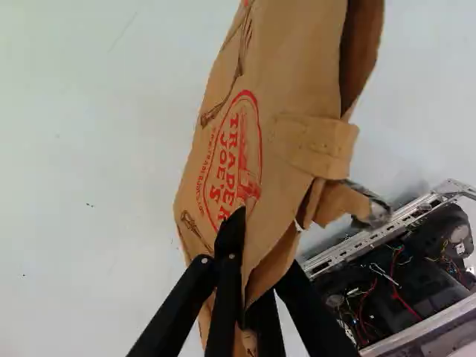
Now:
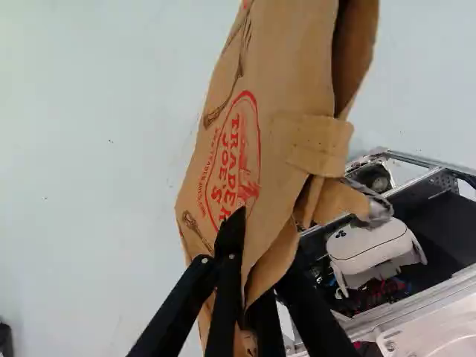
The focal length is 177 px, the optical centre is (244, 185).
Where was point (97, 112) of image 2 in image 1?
[65, 172]
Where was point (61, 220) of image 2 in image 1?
[49, 296]
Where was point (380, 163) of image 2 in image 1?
[455, 203]
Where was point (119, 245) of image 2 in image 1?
[123, 314]
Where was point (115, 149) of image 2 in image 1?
[99, 213]
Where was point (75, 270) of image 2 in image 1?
[78, 341]
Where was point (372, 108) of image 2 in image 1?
[437, 128]
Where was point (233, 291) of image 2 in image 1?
on the gripper
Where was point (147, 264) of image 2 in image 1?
hidden
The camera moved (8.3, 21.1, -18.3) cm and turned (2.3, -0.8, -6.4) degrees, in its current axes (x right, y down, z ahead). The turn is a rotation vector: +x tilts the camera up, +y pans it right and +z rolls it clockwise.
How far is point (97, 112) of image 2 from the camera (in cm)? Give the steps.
Same point in image 1: (65, 172)
Lens distortion: small
Without the rotation = (65, 172) rotated by (-2.3, 0.8, 6.4) degrees = (73, 160)
Shift in y = 160 - 112 = 48 px
Pixels from centre = 160 - 185 = -25 px
Depth = (focal length · move down - pixels from centre · move ahead) / shift = (177 · 21.1 - (-25) · (-18.3)) / 48 = (3734.7 - 457.5) / 48 = 3277.2 / 48 = 68.3 cm
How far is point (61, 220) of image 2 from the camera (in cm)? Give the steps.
Same point in image 1: (49, 296)
Lens distortion: too large to triangulate
Estimated depth ≈ 86.0 cm
